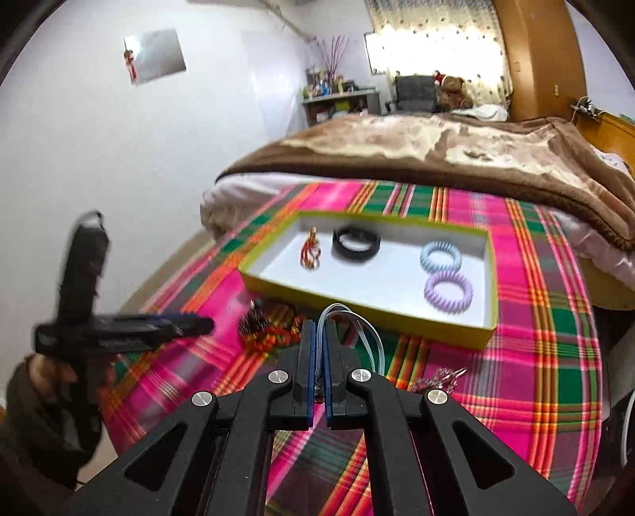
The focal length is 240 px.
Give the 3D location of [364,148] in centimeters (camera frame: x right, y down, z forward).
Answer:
(19.1, -45.7, 85.8)

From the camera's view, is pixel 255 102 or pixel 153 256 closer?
pixel 153 256

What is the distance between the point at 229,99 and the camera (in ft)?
4.726

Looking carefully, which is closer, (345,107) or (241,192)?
(241,192)

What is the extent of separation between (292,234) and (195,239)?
4.527ft

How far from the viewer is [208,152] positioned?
4.722 ft

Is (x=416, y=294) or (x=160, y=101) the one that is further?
(x=160, y=101)

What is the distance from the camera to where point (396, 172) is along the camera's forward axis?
548mm

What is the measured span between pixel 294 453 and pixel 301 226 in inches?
12.24

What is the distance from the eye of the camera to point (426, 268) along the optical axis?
25.9 centimetres

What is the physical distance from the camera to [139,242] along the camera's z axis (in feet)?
3.750

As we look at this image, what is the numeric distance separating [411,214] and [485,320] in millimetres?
220

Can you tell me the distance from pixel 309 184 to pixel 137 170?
1175 mm

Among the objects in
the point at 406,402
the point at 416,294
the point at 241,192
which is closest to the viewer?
the point at 406,402

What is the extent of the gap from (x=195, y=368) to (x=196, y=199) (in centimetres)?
150.6

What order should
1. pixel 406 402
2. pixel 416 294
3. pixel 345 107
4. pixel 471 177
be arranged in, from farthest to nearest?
1. pixel 345 107
2. pixel 471 177
3. pixel 416 294
4. pixel 406 402

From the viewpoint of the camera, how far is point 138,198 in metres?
1.087

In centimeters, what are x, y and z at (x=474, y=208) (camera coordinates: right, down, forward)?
(26.4, -9.7, 33.6)

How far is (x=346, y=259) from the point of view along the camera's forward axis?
0.999ft

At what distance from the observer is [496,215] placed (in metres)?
0.309

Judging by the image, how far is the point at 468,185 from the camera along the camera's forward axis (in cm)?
45.8

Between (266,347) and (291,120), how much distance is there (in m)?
2.416

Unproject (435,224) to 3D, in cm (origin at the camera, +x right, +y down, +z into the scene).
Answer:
(15.1, -5.3, 27.9)
